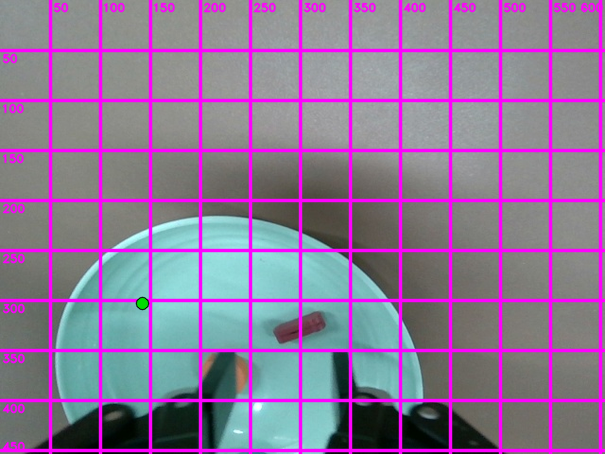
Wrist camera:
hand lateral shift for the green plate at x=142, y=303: Left by 0.081 meters.
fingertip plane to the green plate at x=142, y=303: 0.042 meters.
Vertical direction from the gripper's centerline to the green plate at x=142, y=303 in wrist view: Up.
